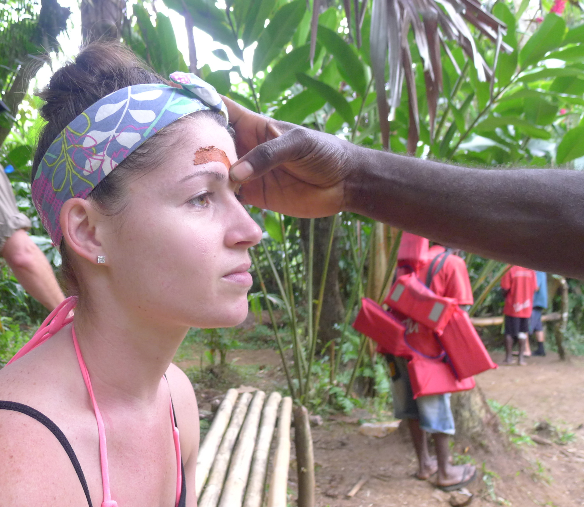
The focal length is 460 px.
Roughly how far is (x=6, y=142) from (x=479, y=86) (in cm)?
463

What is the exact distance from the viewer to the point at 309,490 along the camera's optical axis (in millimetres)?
2699

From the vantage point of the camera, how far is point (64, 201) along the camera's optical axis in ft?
3.91

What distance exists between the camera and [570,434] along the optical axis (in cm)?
462

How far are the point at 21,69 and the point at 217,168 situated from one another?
5.21 ft

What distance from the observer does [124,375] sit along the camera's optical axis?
1229 mm

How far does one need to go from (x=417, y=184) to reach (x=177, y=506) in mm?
1281

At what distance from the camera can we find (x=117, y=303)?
120 cm

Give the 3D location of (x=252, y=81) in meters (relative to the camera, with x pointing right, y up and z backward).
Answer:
(-0.28, 1.21, -3.24)

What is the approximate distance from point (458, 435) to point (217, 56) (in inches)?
147

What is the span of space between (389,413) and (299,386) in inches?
46.5

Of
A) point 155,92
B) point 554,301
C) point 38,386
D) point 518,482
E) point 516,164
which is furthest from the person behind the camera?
point 554,301

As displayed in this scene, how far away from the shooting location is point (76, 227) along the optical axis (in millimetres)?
1179

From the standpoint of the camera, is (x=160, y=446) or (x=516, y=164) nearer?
(x=160, y=446)

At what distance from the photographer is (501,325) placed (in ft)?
27.7

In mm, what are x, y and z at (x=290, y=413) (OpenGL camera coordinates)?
(-8, -1284, -3686)

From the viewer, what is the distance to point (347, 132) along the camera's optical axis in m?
4.53

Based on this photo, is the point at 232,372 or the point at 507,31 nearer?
the point at 507,31

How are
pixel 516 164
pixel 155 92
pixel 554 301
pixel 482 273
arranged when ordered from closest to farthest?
pixel 155 92, pixel 516 164, pixel 482 273, pixel 554 301

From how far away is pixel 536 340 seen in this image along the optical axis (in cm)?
806

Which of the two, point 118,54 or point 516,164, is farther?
point 516,164

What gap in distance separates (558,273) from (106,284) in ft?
4.76

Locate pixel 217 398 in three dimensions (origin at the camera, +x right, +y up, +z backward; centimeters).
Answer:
(-67, -131, -413)
